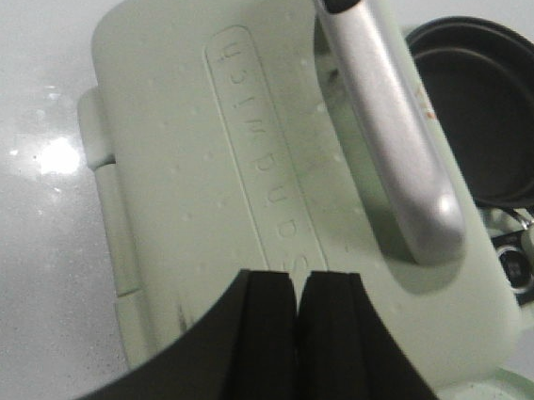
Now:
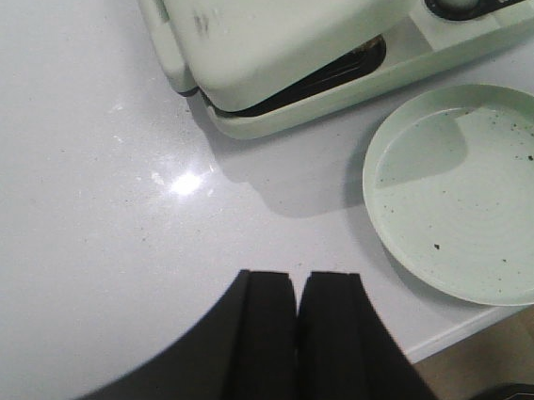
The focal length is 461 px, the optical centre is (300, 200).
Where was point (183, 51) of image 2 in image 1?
hidden
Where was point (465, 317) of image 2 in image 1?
out of view
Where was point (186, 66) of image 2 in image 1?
hidden
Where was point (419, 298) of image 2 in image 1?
out of view
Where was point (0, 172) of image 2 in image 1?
out of view
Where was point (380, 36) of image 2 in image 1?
hidden
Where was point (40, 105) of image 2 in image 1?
out of view
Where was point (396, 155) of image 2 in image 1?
out of view
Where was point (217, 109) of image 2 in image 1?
out of view
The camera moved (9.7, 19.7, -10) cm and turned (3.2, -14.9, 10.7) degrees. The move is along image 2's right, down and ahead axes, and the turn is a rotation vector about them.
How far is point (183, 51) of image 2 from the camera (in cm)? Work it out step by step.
Match in image 1: hidden, so can't triangulate
Estimated depth ≈ 32.2 cm
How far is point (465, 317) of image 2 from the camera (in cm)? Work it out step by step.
Match in image 1: out of view, so can't triangulate
Estimated depth ≈ 33.4 cm
